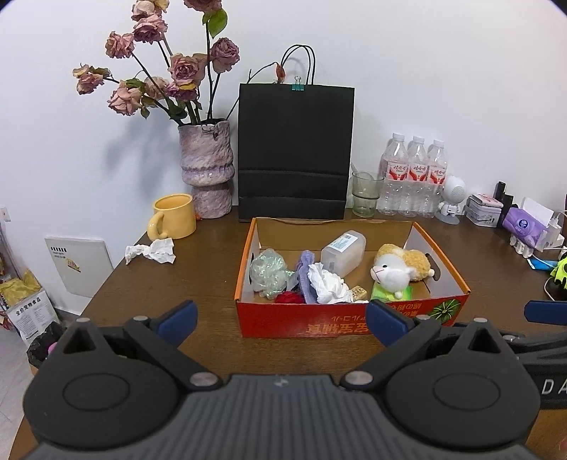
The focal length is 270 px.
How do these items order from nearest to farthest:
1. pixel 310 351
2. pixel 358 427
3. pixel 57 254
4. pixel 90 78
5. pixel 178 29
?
pixel 358 427 < pixel 310 351 < pixel 90 78 < pixel 178 29 < pixel 57 254

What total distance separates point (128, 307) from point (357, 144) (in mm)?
642

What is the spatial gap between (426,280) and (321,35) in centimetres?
60.6

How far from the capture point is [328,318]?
1.026ft

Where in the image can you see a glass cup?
[365,193]

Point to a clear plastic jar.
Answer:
(342, 253)

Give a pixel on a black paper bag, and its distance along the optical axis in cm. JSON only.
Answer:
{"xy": [294, 152], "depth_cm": 56.5}

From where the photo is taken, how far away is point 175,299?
400mm

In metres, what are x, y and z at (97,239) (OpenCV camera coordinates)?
(-0.707, 0.008, 0.837)

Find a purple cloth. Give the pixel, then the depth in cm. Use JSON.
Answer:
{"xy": [305, 269], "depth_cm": 40.4}

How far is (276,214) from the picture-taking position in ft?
2.068

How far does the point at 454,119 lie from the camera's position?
0.583m

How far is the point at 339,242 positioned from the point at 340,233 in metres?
0.077

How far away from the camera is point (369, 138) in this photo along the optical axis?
640 millimetres

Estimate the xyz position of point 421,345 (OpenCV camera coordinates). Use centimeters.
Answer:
(4.5, 3.5, 7.2)

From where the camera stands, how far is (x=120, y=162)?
2.276 ft

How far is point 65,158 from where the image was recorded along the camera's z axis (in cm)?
68.0

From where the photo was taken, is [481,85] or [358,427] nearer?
[358,427]

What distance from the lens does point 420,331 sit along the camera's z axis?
81mm

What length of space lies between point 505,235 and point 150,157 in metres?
1.106

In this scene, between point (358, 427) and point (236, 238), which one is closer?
point (358, 427)

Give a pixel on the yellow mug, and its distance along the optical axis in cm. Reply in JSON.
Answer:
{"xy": [174, 218], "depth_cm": 54.0}

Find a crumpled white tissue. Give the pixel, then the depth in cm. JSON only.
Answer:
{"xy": [328, 285], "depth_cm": 35.9}
